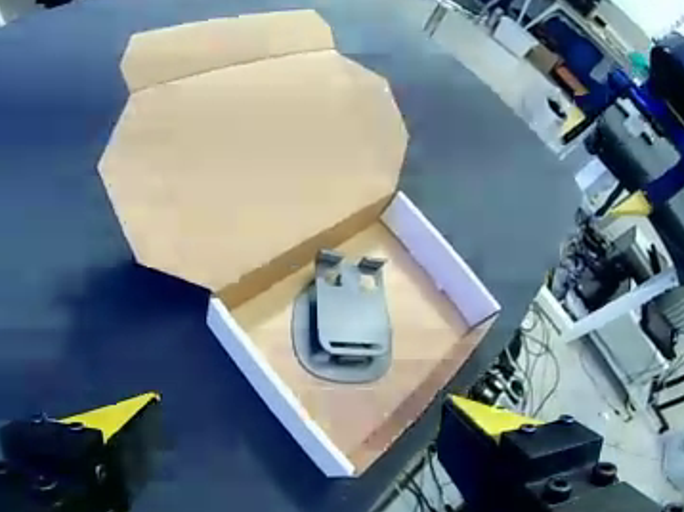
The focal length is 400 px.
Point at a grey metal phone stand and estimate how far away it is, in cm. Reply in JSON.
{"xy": [341, 314], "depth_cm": 29.2}
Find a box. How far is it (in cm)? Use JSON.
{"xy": [255, 151], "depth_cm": 27.0}
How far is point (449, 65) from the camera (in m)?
0.632
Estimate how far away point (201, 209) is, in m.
0.245
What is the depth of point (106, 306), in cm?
26.0
